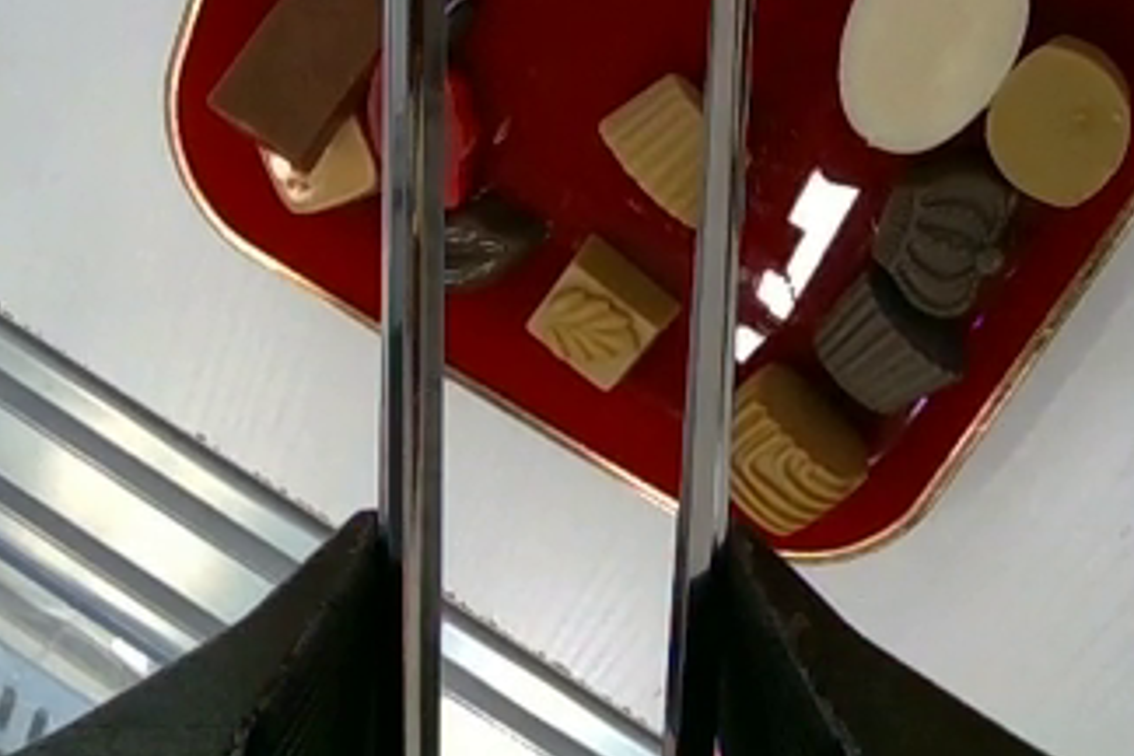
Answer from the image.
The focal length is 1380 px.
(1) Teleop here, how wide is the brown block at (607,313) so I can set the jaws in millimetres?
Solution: 21
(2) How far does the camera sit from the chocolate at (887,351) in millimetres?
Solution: 240
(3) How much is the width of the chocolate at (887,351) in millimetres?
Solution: 23
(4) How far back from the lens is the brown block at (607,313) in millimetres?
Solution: 258
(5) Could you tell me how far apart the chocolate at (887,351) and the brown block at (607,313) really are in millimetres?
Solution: 52
